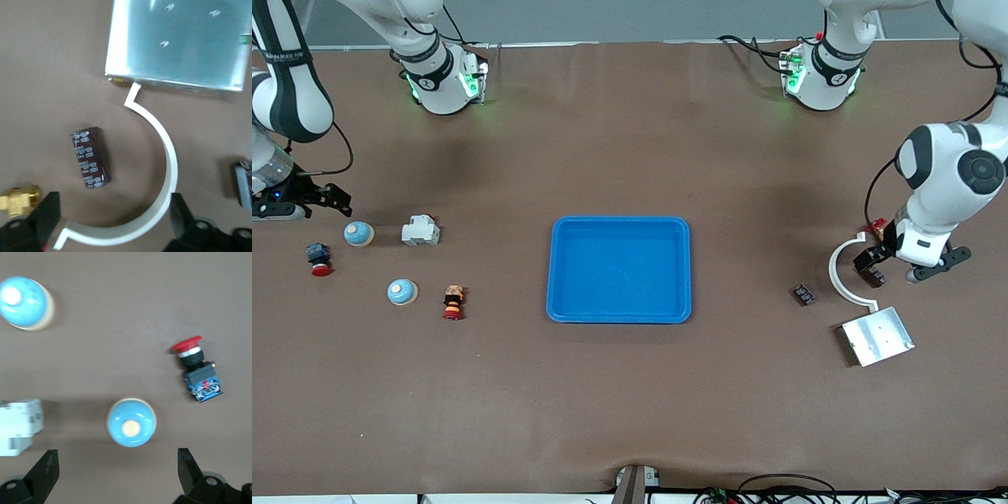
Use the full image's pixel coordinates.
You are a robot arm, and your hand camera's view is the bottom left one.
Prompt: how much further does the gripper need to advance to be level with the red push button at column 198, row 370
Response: Still 3.3 inches.

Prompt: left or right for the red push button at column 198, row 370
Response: Easy: right.

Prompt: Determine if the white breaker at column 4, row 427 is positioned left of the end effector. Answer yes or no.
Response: yes

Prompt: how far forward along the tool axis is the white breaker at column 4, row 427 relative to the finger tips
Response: 3.2 inches ahead.

